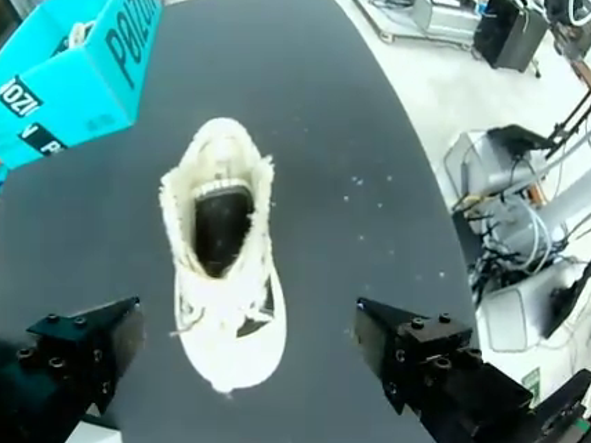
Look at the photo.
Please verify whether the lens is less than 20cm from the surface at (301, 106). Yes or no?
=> no
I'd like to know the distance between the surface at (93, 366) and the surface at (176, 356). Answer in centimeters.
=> Close to 23cm.
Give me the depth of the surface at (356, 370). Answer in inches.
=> It's 10in away.
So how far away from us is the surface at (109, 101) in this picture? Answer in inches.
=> I'd estimate 12in.
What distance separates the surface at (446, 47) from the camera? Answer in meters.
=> Approximately 1.55m.
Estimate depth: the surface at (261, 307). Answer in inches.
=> That's 9in.
